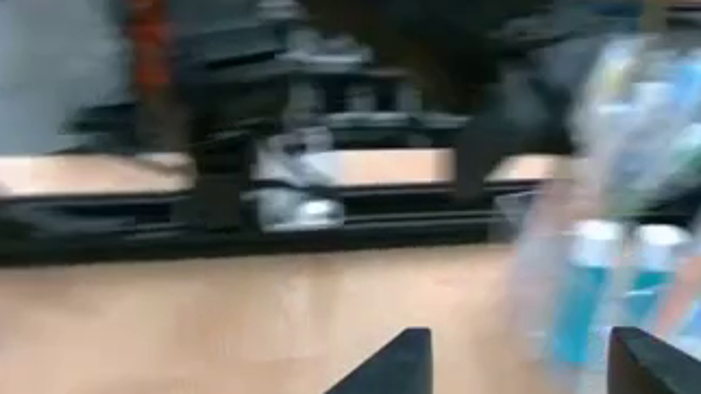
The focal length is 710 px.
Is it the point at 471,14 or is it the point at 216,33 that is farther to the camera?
the point at 216,33

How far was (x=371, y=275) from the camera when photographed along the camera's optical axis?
0.519 meters

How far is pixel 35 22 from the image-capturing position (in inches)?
157.64

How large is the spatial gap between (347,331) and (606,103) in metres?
0.215

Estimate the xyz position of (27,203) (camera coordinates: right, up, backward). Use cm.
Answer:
(-23.1, -0.6, -55.2)

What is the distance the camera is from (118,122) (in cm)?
265.7

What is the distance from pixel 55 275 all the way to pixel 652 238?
396mm

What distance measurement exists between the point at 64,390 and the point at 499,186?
1.207 feet

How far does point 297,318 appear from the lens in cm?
47.1

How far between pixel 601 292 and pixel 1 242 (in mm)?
400

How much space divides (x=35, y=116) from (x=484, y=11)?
2.787m

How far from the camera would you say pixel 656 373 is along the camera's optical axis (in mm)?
82

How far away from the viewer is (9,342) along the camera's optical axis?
1.474ft

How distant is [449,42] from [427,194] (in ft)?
0.788

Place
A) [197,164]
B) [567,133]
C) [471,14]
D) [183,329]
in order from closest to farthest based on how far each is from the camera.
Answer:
[471,14] < [567,133] < [183,329] < [197,164]

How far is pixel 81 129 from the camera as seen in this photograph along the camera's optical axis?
2721mm

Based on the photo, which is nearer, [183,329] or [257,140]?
[183,329]

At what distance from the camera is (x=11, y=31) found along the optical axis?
382.3 centimetres

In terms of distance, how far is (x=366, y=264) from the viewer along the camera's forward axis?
0.531 m

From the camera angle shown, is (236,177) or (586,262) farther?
(236,177)

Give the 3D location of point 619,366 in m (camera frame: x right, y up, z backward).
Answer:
(0.038, -0.024, -0.095)

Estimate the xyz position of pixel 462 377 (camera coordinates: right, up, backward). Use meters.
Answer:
(0.069, -0.110, -0.419)

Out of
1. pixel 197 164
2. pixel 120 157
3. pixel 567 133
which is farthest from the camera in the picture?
pixel 120 157
